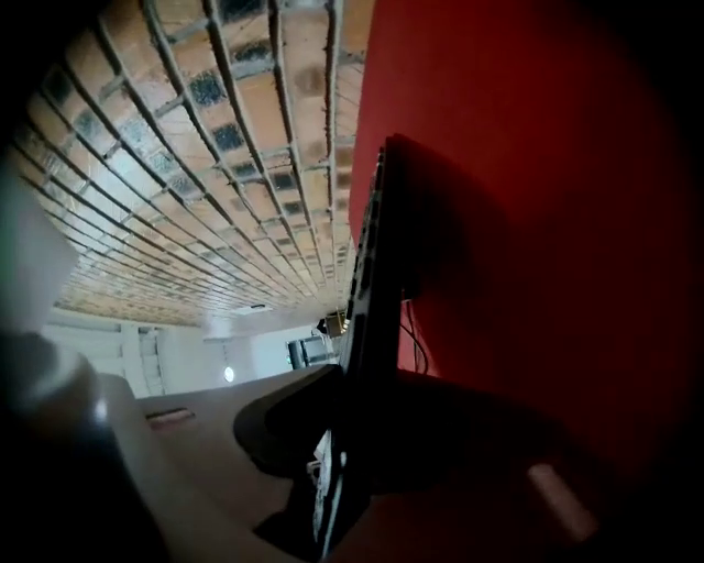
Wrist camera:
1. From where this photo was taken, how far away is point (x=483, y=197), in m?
0.064 metres.
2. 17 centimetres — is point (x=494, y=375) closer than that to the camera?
Yes.
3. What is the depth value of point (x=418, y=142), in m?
0.095 metres.
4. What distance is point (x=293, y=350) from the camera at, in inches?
230.0 inches.
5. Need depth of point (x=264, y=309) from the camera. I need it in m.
1.407 metres.
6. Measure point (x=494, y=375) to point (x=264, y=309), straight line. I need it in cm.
161.9 centimetres.
